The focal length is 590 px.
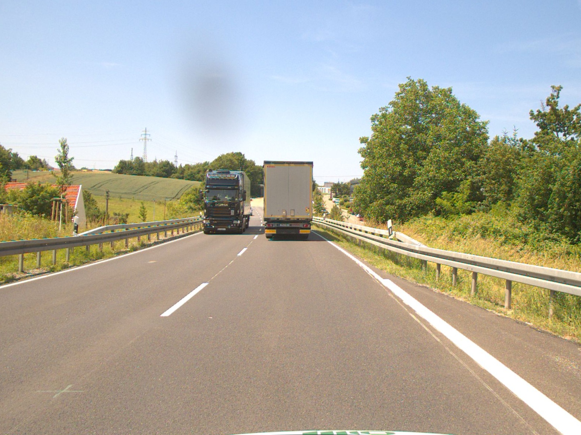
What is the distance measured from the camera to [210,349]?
6.79m

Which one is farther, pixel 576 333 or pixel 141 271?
pixel 141 271

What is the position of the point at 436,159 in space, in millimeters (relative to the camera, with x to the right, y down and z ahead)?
(10766, -4101, 42871)

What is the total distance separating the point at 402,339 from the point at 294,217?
2256 centimetres

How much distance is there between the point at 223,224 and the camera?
127 feet

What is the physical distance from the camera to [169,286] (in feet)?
40.9

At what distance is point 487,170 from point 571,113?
6.12m

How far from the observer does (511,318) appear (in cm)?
880

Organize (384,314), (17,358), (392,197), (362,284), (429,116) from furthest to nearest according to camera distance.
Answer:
(429,116) > (392,197) > (362,284) > (384,314) > (17,358)

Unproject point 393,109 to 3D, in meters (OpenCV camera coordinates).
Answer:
(8.29, -8.28, 46.75)

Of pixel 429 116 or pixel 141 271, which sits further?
pixel 429 116

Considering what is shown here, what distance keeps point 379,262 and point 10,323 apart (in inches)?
465

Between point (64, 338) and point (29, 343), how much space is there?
1.28 feet

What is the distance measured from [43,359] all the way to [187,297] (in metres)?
4.65

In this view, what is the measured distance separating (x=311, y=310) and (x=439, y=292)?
353cm

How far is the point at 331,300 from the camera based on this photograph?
10531 millimetres

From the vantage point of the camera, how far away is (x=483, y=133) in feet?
150

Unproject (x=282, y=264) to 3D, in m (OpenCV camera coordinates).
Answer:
(-0.23, 1.34, 17.37)

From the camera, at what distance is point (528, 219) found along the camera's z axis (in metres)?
28.6

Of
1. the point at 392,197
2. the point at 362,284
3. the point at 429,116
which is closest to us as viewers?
the point at 362,284

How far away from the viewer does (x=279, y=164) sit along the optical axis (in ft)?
98.4

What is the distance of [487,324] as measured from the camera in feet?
27.2

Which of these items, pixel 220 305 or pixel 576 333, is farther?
pixel 220 305
